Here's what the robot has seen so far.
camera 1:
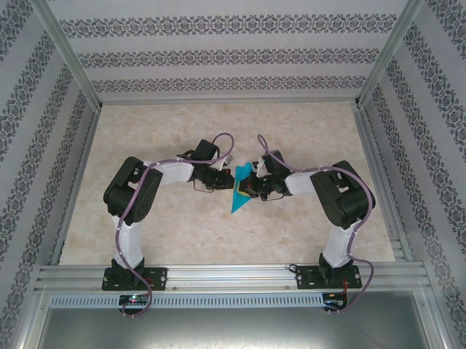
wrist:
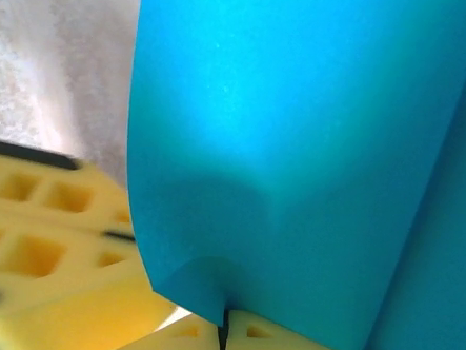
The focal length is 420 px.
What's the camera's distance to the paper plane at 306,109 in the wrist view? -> 6.0 cm.
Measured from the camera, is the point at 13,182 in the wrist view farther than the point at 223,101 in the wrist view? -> Yes.
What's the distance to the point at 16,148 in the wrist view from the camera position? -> 10.6 cm.
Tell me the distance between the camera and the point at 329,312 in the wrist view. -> 7.3 cm.
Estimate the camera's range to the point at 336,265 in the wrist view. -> 6.8 cm.
